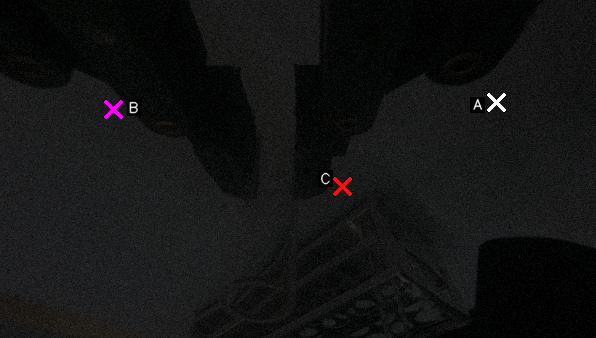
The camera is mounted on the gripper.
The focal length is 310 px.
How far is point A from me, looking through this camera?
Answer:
About 200 mm
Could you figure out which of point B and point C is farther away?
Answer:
Point C
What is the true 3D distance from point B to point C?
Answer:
About 163 mm
